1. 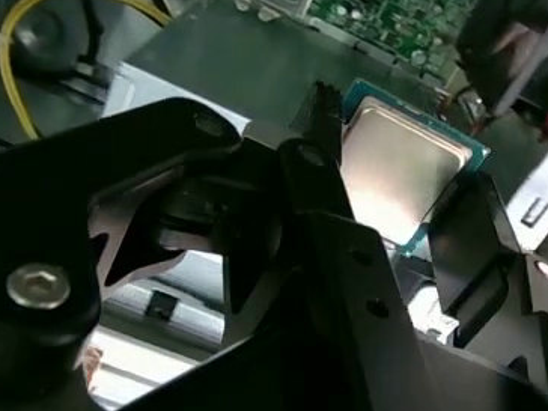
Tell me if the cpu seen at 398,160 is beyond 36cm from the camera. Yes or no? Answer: No
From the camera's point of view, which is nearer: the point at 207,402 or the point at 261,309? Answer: The point at 207,402
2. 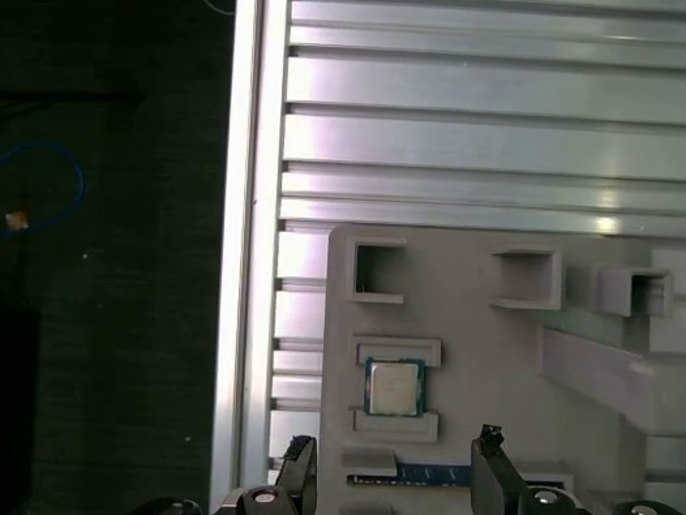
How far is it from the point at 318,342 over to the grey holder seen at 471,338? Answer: 10.2cm
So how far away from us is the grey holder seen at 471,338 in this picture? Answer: 34.0cm
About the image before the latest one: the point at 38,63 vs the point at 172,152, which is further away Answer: The point at 38,63
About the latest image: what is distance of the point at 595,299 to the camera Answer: 33.6cm
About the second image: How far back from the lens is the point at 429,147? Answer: 35.1cm
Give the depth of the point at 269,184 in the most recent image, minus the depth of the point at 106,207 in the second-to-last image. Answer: 26.5cm
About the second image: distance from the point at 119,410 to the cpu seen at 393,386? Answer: 107.7cm
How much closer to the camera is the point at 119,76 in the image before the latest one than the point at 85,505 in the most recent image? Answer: 100.6cm
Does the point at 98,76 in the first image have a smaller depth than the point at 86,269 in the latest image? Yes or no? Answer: Yes
